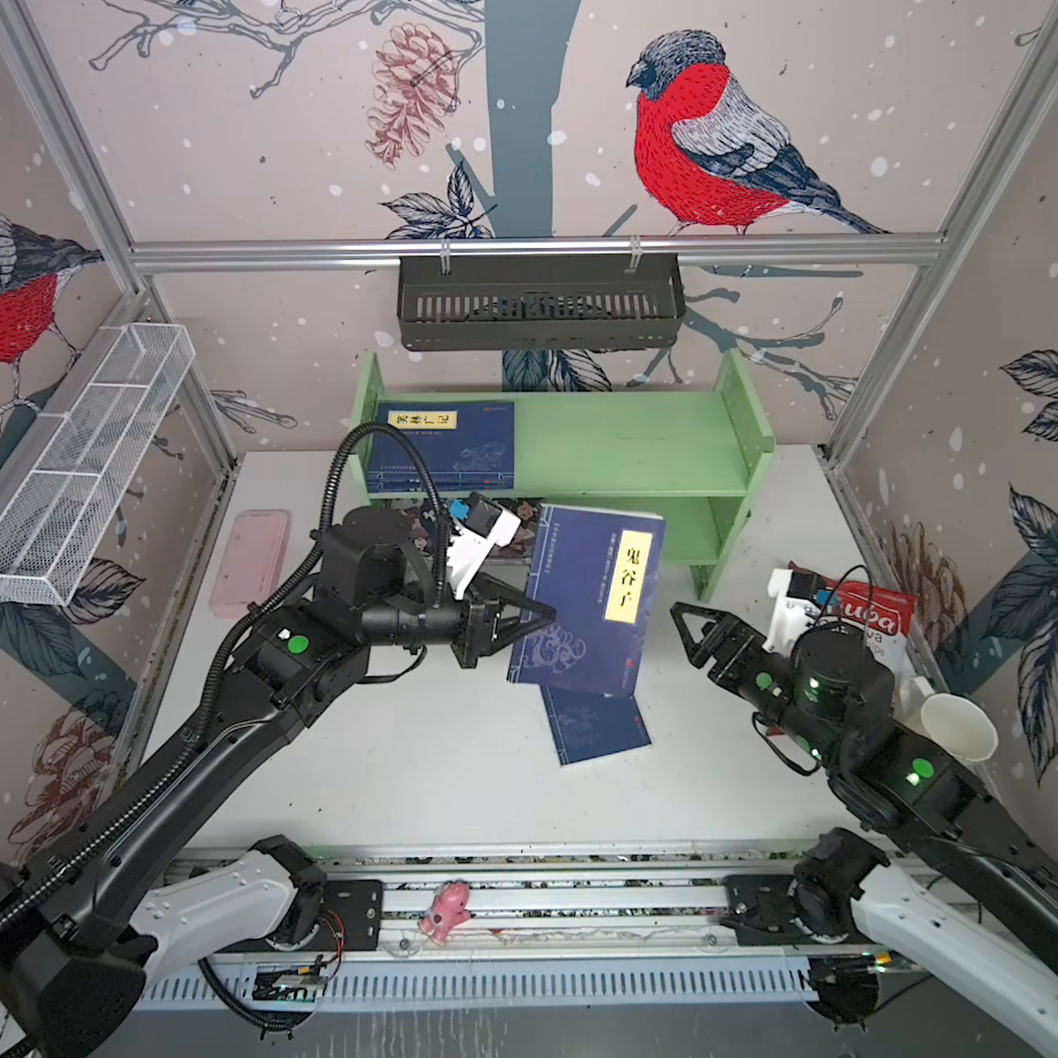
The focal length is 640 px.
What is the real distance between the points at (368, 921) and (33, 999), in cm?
44.2
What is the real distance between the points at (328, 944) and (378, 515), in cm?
52.5
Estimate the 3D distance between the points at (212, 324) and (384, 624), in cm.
74.9
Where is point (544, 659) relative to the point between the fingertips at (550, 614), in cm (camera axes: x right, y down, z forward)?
-0.6, 4.6, 0.5
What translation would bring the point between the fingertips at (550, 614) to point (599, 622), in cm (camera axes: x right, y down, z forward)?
4.8, 0.9, 0.4
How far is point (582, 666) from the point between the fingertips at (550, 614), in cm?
6.4
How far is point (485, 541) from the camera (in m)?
0.573
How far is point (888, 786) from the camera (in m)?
0.512
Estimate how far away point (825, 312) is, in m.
1.048
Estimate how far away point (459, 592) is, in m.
0.569
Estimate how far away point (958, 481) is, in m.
0.924
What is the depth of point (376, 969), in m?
0.719
